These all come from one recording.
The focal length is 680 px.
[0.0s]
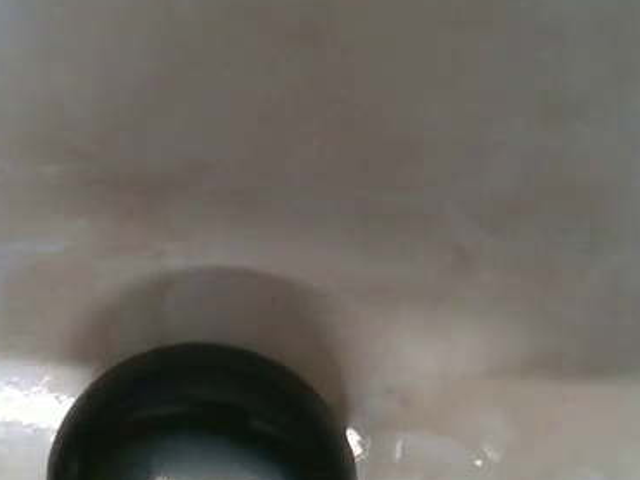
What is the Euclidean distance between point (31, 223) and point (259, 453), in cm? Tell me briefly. approx 5 cm
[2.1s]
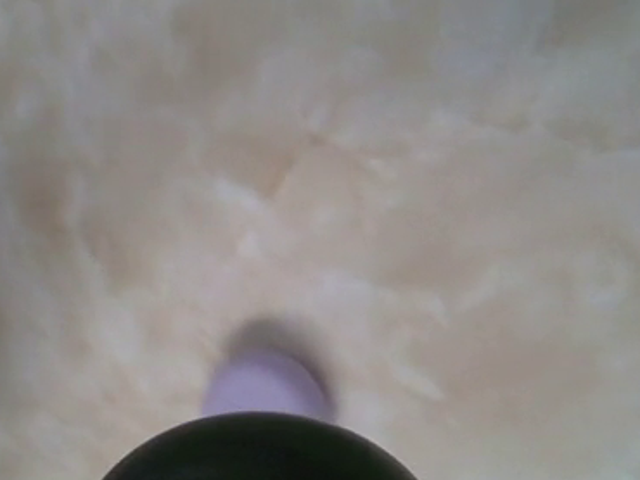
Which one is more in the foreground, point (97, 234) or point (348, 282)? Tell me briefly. Looks like point (348, 282).
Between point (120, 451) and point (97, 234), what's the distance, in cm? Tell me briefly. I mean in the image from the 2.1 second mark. 10 cm
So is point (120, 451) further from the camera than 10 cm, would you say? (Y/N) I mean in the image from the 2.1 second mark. Y
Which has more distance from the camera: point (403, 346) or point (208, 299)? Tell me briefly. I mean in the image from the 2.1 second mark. Probably point (208, 299).
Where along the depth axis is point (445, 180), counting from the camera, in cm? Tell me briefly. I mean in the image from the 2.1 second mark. Close to 22 cm.
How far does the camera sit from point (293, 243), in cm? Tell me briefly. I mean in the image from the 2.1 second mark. About 25 cm from the camera.
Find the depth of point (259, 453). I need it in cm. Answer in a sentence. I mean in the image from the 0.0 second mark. The depth is 10 cm.
